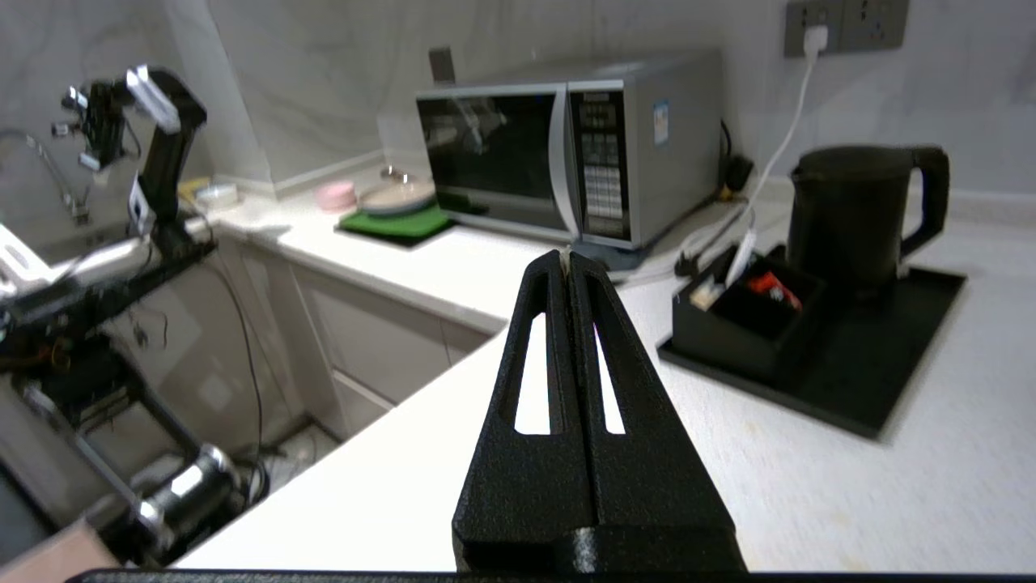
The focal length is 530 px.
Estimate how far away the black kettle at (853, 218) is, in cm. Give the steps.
Physical span ~ 19.1 cm
Opposite edges: (791, 215), (944, 223)
Span in pixels = sqrt((944 - 791)**2 + (223 - 215)**2) = 153 px
Depth = focal length * physical span / span in pixels = 530 * 19.1 / 153 = 66.2 cm
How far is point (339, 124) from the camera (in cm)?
161.6
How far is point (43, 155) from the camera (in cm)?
156.6
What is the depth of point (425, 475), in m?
0.534
